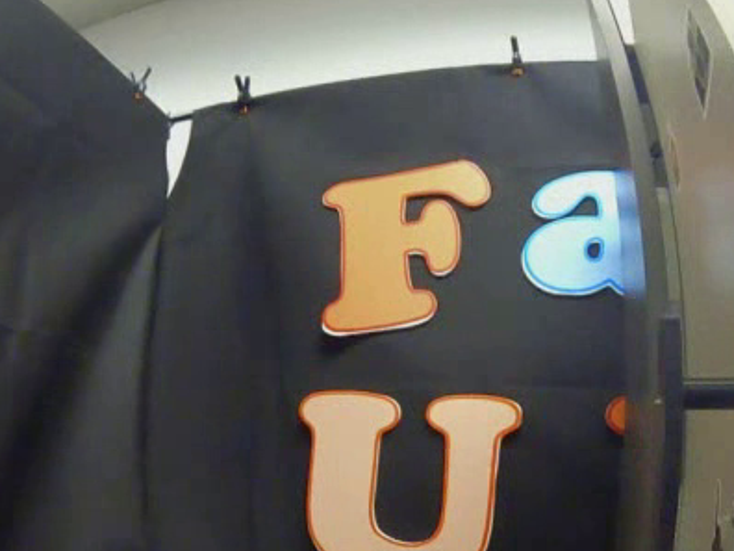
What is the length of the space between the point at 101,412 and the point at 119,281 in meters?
0.24

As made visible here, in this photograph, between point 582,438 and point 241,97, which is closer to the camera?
point 582,438

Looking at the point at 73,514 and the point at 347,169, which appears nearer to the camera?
the point at 73,514

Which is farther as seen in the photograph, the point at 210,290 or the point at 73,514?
the point at 210,290

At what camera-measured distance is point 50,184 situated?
76.1cm

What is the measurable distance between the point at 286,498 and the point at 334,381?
0.23 metres

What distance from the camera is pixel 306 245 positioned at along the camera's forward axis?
1.01 meters

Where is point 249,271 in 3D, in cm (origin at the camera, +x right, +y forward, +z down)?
(-20.2, 101.0, -1.0)

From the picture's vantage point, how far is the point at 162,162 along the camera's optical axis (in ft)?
3.48

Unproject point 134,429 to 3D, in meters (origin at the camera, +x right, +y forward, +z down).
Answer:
(-0.353, 0.818, 0.255)

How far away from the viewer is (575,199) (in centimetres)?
91.1

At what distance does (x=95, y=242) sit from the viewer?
0.84 meters

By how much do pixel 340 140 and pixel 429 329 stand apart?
1.443 feet

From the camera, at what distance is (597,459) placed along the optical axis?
773mm

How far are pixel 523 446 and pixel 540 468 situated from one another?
0.148 feet

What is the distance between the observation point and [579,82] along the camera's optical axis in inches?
39.09

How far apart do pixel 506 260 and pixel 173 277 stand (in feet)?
1.79

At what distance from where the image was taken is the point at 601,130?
947mm

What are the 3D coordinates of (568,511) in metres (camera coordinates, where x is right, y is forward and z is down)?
(0.298, 0.758, 0.373)

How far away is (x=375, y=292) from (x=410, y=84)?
478 mm

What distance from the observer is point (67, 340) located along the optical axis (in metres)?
0.76
